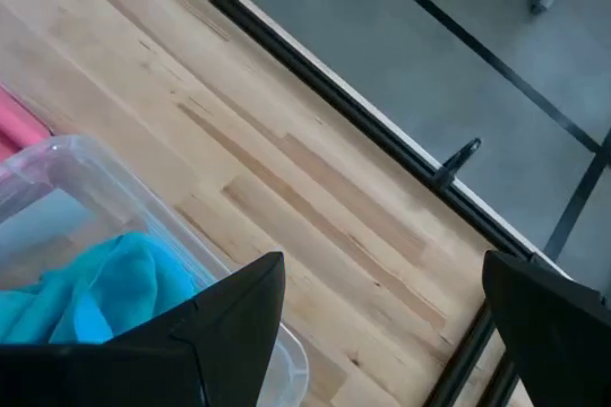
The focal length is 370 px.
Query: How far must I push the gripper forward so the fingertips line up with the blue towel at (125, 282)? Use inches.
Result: Only counting the approach direction, the blue towel at (125, 282) is forward of the fingertip plane by 5.6 inches.
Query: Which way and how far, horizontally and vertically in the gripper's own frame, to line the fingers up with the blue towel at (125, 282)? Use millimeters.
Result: The alignment correction needed for the blue towel at (125, 282) in the tool frame is 185 millimeters to the left and 97 millimeters down.
